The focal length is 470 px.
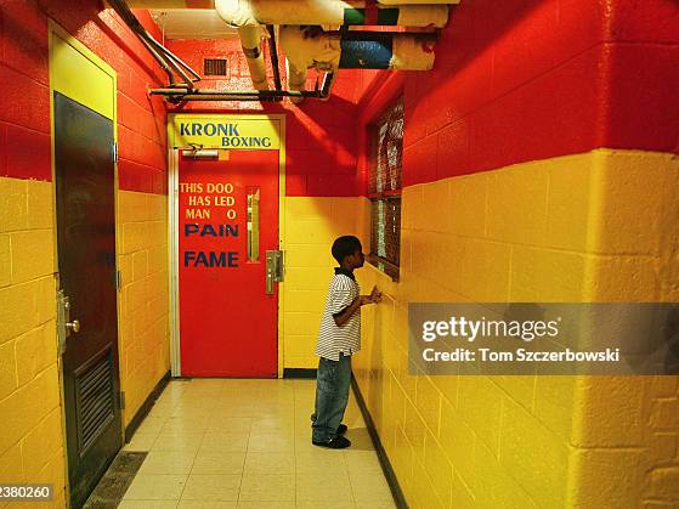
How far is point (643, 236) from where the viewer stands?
0.92 meters

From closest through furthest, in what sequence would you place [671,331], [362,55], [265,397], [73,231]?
[671,331], [362,55], [73,231], [265,397]

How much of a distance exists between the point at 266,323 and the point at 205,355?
62 cm

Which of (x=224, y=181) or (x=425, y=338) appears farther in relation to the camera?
(x=224, y=181)

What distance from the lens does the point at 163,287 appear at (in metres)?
4.06

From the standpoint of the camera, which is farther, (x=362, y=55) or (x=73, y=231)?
(x=73, y=231)

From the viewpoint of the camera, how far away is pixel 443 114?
1794mm

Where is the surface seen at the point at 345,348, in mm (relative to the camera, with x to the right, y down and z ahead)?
(38, 582, 2947)

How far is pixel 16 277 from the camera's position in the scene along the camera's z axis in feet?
5.90

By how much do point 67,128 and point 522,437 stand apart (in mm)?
2299

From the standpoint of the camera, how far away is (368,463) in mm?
2923

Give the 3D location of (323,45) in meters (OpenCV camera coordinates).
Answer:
(-0.06, -0.81, 1.83)

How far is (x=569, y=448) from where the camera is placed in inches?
38.4

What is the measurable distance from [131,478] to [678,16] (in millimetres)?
3087

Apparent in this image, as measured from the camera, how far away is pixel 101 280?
268 centimetres

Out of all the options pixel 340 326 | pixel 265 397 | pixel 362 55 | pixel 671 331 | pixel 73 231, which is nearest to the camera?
pixel 671 331

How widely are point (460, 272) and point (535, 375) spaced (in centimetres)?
52

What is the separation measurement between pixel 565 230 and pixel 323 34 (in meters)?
1.26

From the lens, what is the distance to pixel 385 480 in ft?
8.98

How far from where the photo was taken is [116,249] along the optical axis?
2.95 m

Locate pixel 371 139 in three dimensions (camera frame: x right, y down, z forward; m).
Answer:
(0.26, -0.95, 3.90)

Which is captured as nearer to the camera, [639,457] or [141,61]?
[639,457]

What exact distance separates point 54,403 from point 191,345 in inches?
85.9
